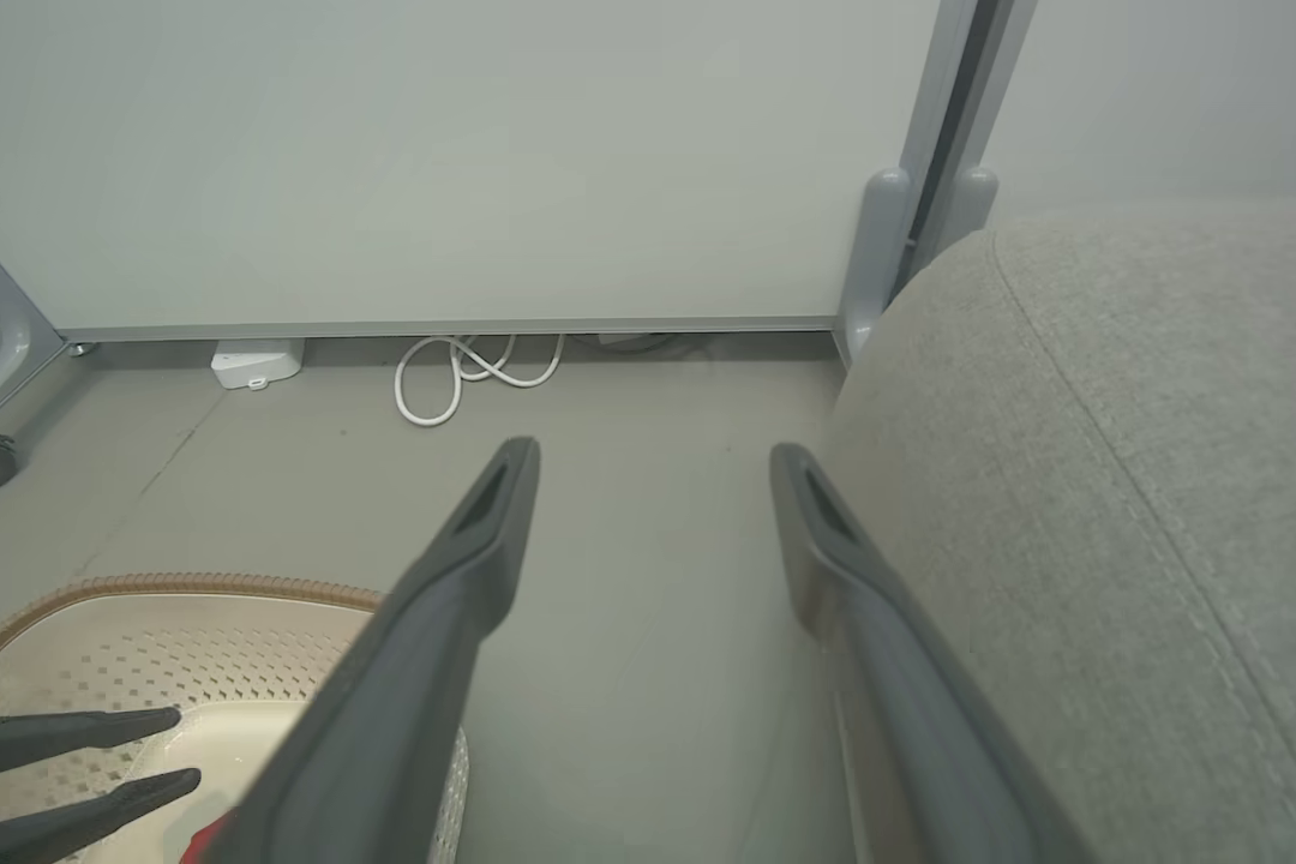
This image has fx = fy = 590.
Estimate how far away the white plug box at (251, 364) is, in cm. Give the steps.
Real size ≈ 10.1 cm
Edge pixels: (210, 365), (301, 363)
Size in pixels = √((301 - 210)² + (365 - 363)²) = 91 px
Distance from the camera = focal length × real size / size in pixels = 590 × 10.1 / 91 = 65.5 cm
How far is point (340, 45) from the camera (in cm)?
45.5
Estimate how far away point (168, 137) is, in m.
0.504
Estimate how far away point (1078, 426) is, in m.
0.181
